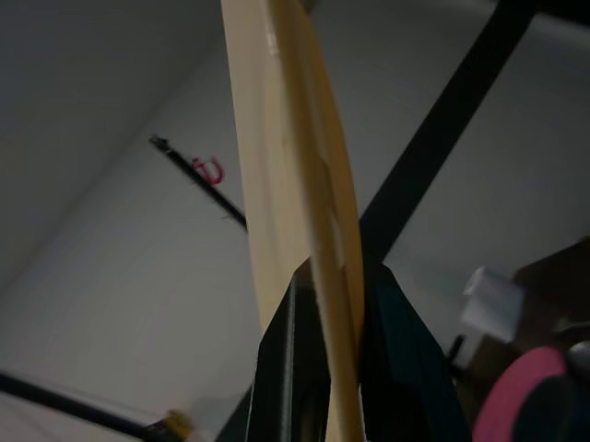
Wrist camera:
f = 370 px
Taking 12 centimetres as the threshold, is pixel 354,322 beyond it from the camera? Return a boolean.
false

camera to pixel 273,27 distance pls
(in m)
about 0.064 metres

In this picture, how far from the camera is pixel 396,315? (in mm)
about 70 millimetres

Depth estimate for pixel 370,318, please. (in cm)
about 7.2 centimetres

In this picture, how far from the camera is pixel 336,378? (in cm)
about 6.4 centimetres

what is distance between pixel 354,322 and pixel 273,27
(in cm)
about 5.3 centimetres

